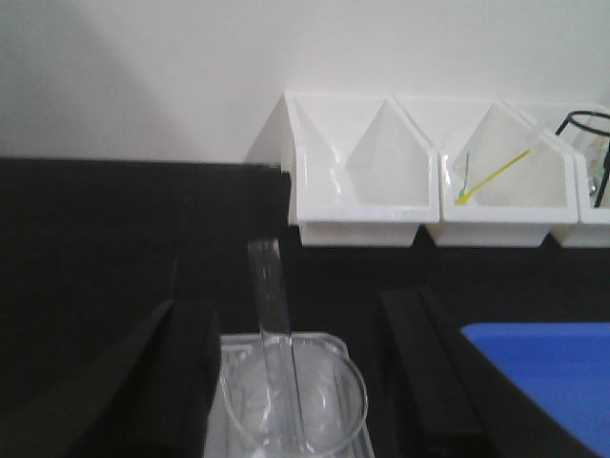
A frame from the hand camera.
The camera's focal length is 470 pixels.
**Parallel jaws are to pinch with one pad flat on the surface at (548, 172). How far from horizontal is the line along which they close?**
Approx. 8°.

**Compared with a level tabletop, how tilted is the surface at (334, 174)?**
Approx. 3°.

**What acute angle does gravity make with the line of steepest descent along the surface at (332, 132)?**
Approx. 1°.

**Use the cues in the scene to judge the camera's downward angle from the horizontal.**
Approx. 35°.

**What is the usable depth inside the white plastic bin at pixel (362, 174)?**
Approx. 10.6 cm.

